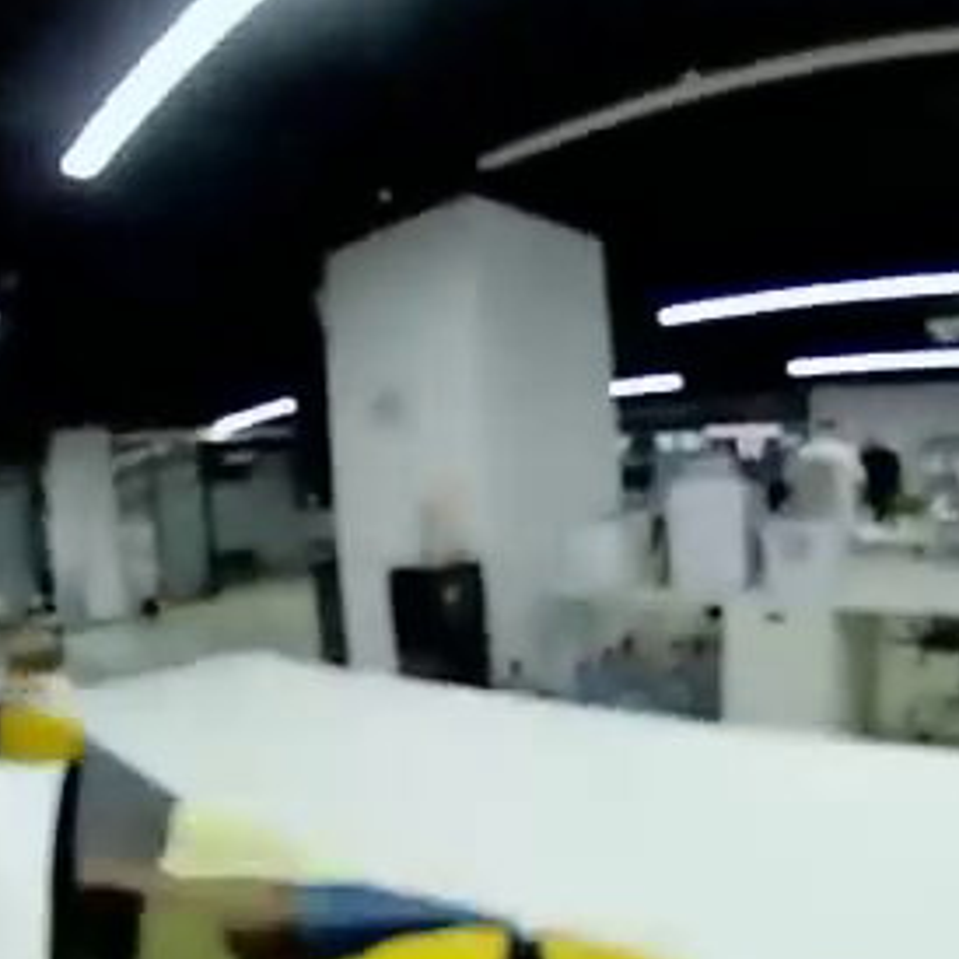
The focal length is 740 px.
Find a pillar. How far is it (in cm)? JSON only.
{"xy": [470, 362], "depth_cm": 287.7}
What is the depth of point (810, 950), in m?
0.540
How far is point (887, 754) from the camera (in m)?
0.949
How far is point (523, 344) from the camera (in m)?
3.067
